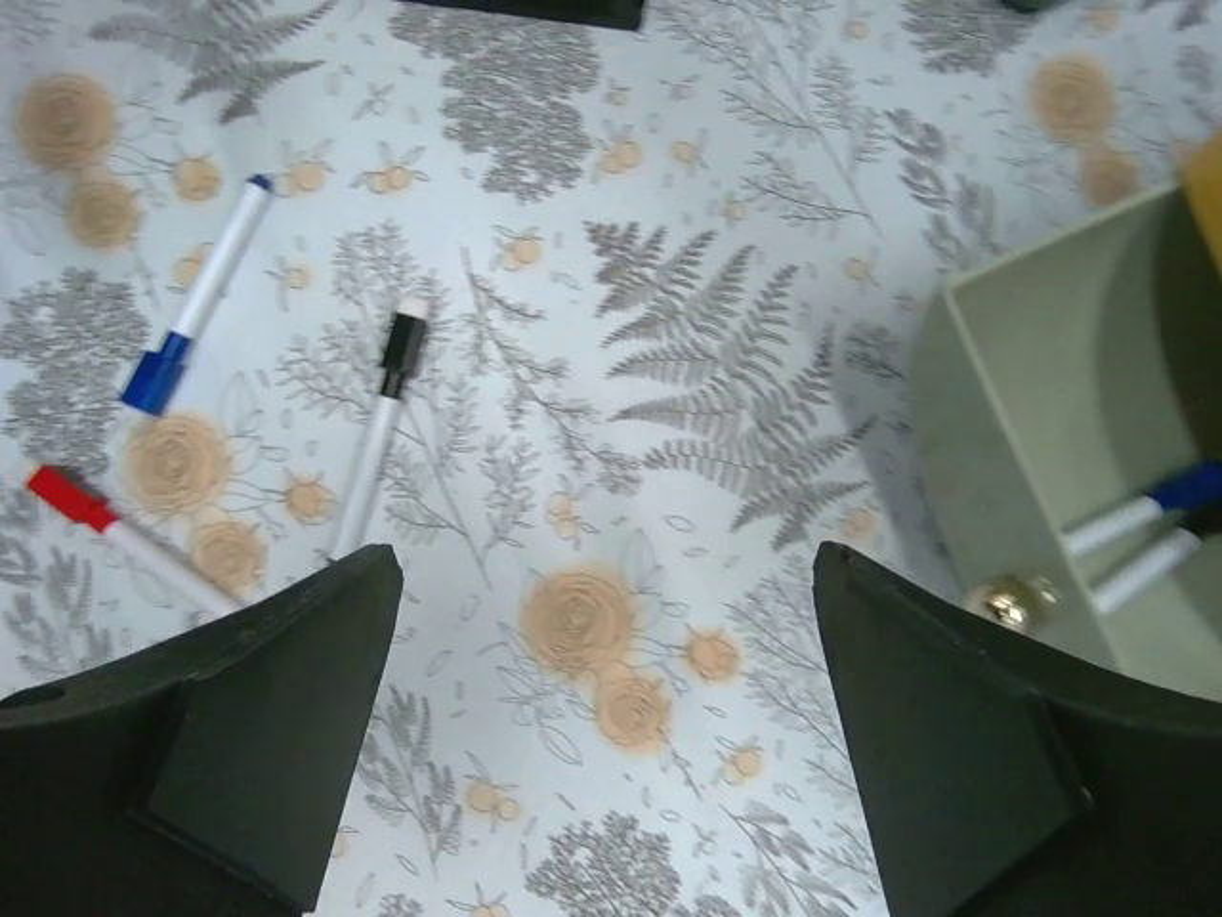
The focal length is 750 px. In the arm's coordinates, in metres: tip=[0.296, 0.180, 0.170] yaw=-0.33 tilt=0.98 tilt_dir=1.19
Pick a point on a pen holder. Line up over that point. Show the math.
Pen holder: at (1066, 363)
Spot straight below the gripper: (578, 554)
Error right in the picture ≈ 0.190 m
Error up in the picture ≈ 0.076 m
Picture right, in the arm's axes = (cos(yaw), sin(yaw)) = (cos(-0.33), sin(-0.33)) = (0.946, -0.324)
Picture up, in the arm's axes = (-sin(yaw), cos(yaw)) = (0.324, 0.946)
Move = error right × picture right + error up × picture up = 0.190 × (0.946, -0.324) + 0.076 × (0.324, 0.946) = (0.204, 0.010) m
Target = tip + move = (0.296, 0.180) + (0.204, 0.010) = (0.500, 0.190) m
Distance to move = √(0.204² + 0.010²) = 0.204 m
Lined up before the move (within 0.02 m)? 0.204 ≥ 0.02, so no
